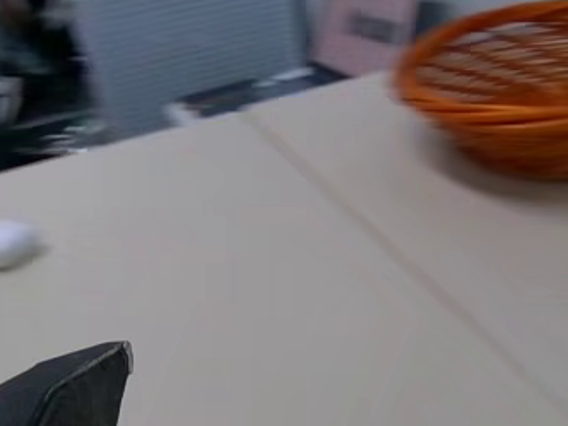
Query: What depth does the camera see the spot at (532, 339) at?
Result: 13.8 in.
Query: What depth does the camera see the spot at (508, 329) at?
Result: 14.2 in.
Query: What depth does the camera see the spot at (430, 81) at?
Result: 24.3 in.
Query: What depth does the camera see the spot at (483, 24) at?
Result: 25.7 in.
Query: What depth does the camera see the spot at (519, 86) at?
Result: 24.7 in.
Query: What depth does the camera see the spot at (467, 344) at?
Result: 14.1 in.
